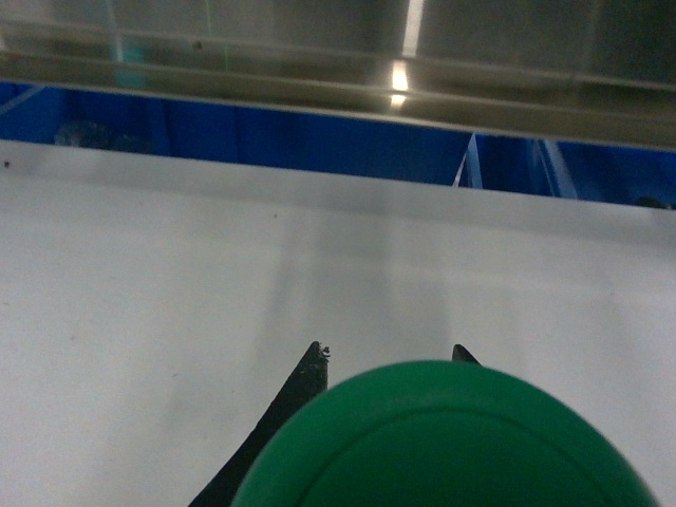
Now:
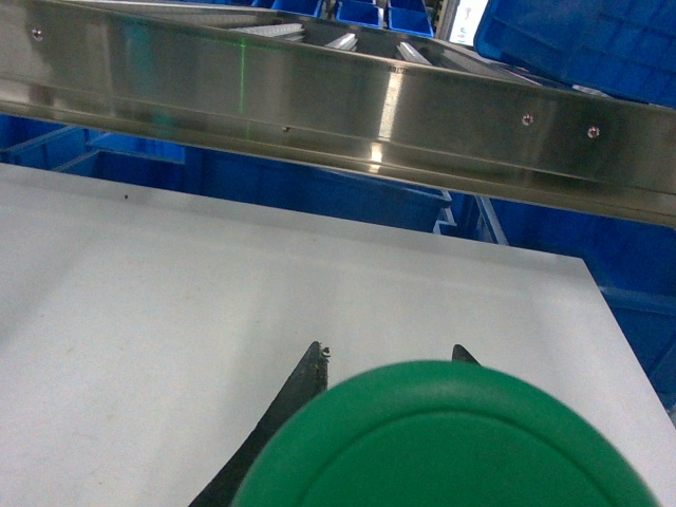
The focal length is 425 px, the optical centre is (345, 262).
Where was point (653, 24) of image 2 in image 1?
out of view
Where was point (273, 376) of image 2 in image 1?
[195, 482]
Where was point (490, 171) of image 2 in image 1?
[560, 94]
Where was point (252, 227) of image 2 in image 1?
[187, 201]
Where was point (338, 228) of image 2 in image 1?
[316, 192]
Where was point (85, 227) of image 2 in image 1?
out of view
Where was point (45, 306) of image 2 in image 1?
out of view
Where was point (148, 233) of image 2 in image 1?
[31, 225]
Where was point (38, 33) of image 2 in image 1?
out of view
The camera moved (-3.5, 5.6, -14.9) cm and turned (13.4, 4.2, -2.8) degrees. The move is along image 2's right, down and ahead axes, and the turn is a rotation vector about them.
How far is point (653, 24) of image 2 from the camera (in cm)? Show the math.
In image 1: out of view, so can't triangulate
Depth: about 39.3 cm
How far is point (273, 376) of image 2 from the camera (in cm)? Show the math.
In image 1: (195, 482)
Lens distortion: small
Without the rotation = (195, 482) rotated by (-13.4, -4.2, 2.8) degrees = (113, 629)
Parallax in y = 629 - 376 = 253 px
Pixels from centre = 629 - 262 = 367 px
Depth = (focal length * move down - pixels from centre * move ahead) / parallax = (425 * 5.6 - 367 * (-14.9)) / 253 = (2380 - (-5468.3)) / 253 = 7848.3 / 253 = 31.0 cm
